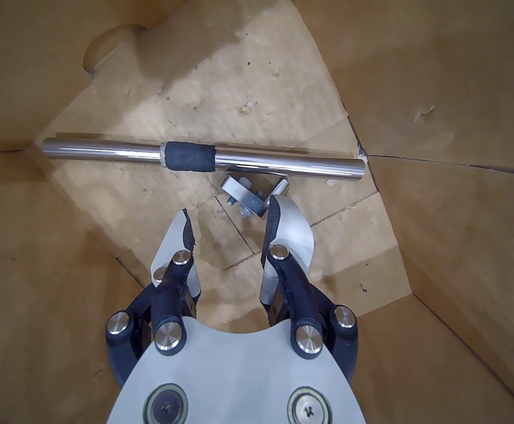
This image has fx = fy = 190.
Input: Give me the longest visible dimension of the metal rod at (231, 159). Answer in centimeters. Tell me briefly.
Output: The longest visible dimension of the metal rod at (231, 159) is 10.9 cm.
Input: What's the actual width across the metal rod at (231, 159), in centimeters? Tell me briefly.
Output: The width of the metal rod at (231, 159) is 1.6 cm.
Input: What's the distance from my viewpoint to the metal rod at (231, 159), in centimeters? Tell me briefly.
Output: The distance between the lens and the metal rod at (231, 159) is 13.6 cm.
